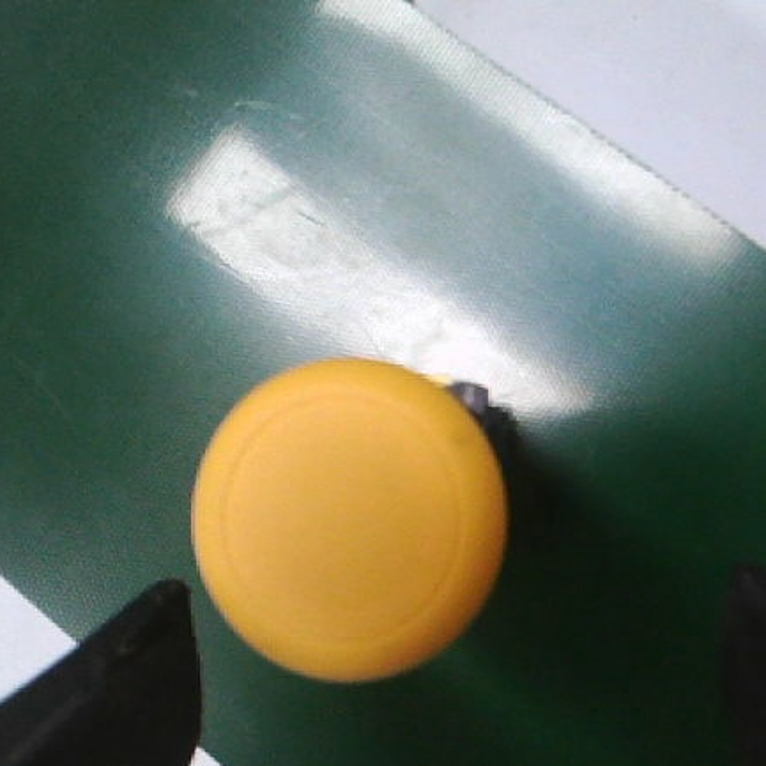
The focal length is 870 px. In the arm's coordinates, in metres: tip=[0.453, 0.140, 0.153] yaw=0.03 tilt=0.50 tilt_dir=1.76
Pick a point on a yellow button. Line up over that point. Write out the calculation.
Yellow button: pixel (351, 517)
Spot straight below the gripper: (476, 643)
Offset right in the picture ≈ -0.013 m
Offset up in the picture ≈ 0.017 m
Picture right, in the arm's axes = (cos(yaw), sin(yaw)) = (cos(0.03), sin(0.03)) = (1.000, 0.030)
Picture up, in the arm's axes = (-sin(yaw), cos(yaw)) = (-0.030, 1.000)
Move = offset right × picture right + offset up × picture up = -0.013 × (1.000, 0.030) + 0.017 × (-0.030, 1.000) = (-0.014, 0.017) m
Target = tip + move = (0.453, 0.140) + (-0.014, 0.017) = (0.439, 0.157) m
Distance to move = √((-0.014)² + 0.017²) = 0.022 m
Lined up already (within 0.02 m)? 0.022 ≥ 0.02, so no
